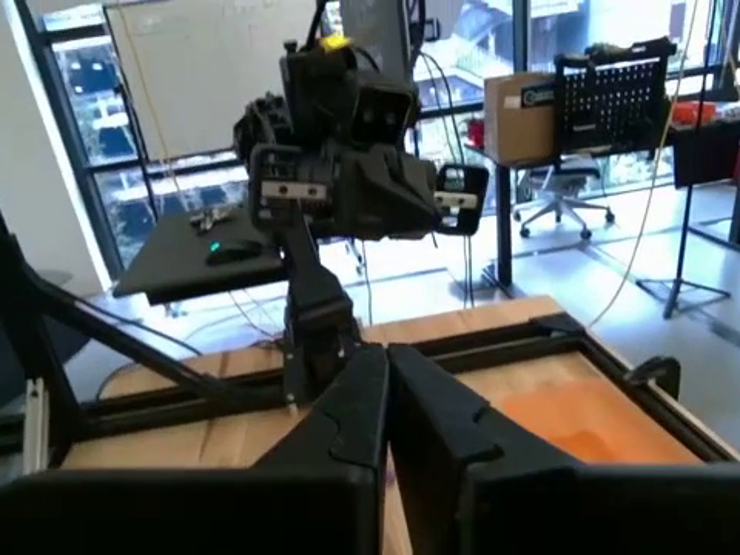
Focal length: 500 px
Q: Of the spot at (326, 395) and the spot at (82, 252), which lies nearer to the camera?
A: spot at (326, 395)
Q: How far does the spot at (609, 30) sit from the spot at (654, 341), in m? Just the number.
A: 2.59
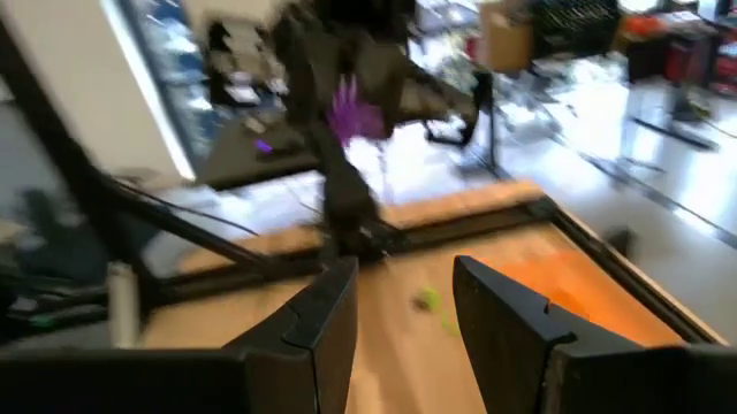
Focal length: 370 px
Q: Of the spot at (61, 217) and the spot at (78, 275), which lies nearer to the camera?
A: spot at (78, 275)
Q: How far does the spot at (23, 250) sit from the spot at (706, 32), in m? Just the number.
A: 3.72
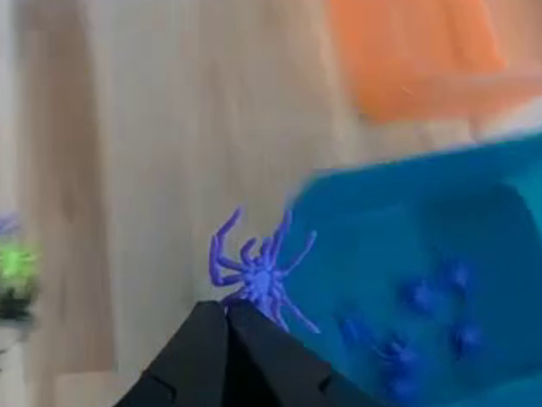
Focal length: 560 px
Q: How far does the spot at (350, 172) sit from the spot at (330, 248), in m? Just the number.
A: 0.04
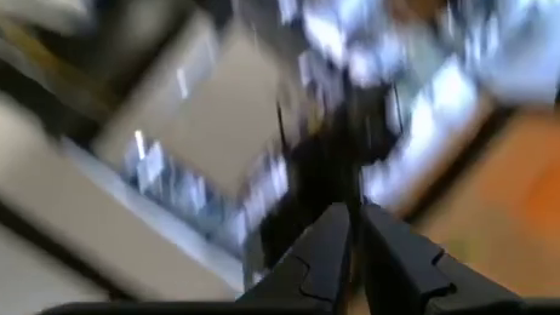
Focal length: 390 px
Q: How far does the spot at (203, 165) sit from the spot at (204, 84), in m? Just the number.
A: 0.67
